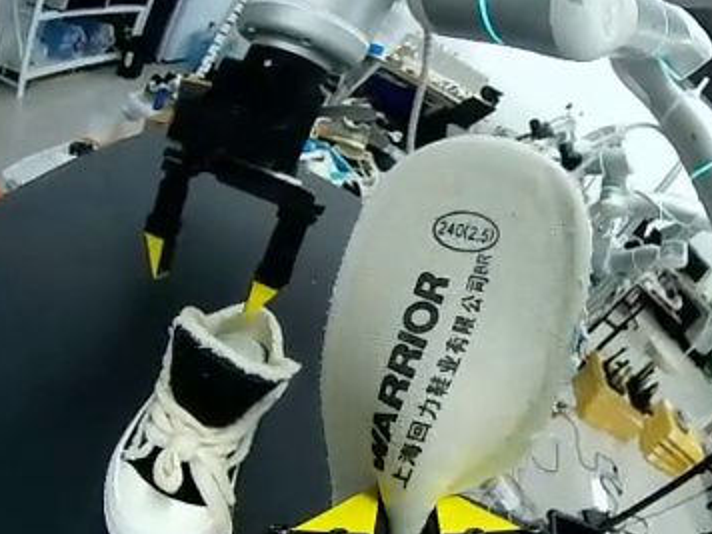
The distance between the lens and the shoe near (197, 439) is 24 cm.
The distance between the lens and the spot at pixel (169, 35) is 334 cm.
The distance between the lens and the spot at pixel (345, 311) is 11 cm.
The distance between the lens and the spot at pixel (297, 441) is 37 cm.
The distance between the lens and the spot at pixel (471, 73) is 395 cm.
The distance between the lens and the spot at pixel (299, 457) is 35 cm.
